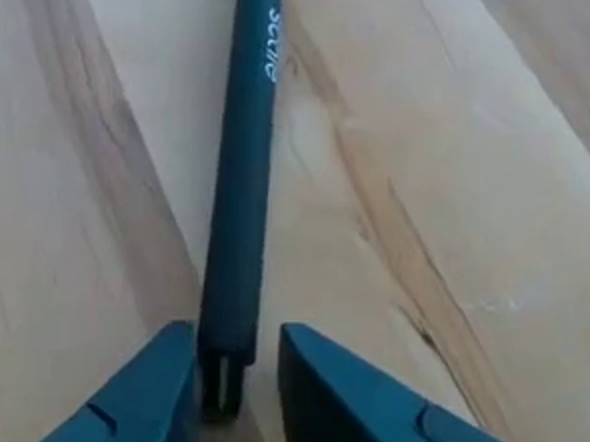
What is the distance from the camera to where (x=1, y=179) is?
0.379ft

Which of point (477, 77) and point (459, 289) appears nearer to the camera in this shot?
point (459, 289)

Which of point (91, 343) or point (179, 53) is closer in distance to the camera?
point (91, 343)

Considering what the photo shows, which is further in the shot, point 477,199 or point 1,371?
point 477,199

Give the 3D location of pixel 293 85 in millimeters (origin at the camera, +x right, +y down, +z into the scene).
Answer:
(-1, -28, 138)

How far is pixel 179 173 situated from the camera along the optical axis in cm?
12.4

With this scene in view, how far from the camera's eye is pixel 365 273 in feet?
0.404

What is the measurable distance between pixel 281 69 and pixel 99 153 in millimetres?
43

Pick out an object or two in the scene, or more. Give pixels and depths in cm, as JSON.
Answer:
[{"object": "black pen", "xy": [245, 115], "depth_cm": 12.2}]

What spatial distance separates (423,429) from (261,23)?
89 mm

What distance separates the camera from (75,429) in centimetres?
6.4

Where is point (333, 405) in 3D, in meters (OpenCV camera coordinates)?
(0.004, 0.022, 0.080)

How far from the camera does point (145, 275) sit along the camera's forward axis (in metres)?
0.114

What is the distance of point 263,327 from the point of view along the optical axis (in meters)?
0.115

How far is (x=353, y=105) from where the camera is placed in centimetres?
13.9

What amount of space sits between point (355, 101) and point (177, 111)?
1.46 inches

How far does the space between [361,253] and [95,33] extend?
0.236 ft

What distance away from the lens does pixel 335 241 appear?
12.5cm
